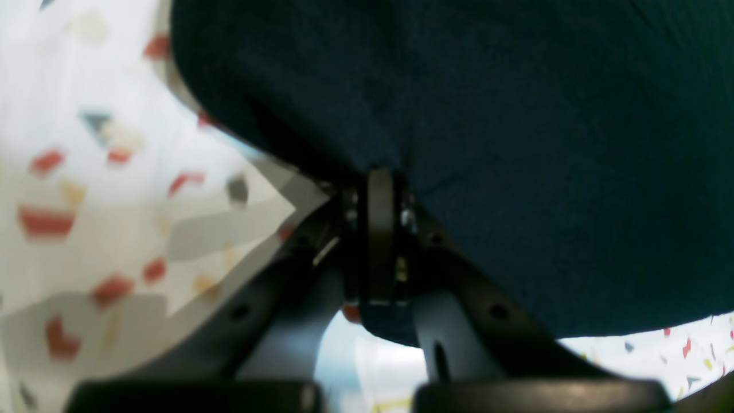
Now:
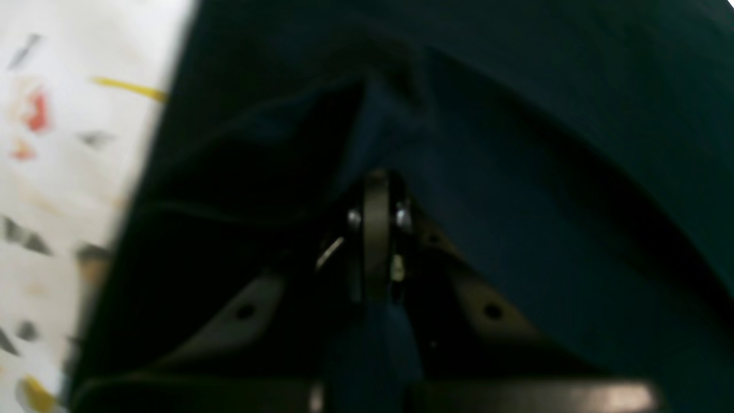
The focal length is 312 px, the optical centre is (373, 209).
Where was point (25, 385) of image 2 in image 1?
out of view
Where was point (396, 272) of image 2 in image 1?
moved
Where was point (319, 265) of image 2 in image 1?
on the gripper
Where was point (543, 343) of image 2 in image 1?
on the gripper
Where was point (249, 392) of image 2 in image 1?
on the gripper
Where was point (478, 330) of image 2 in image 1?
on the gripper
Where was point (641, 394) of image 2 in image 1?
on the gripper
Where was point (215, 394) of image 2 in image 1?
on the gripper
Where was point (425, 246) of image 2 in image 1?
on the gripper
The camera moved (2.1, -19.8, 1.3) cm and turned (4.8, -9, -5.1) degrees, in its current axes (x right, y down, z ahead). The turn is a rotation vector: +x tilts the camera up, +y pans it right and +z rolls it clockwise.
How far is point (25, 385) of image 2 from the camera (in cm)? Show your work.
Match in image 1: out of view, so can't triangulate
Estimated depth ~ 9.8 cm
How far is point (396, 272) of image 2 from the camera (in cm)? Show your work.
Match in image 1: it moved, so can't triangulate
Estimated depth ~ 10.1 cm
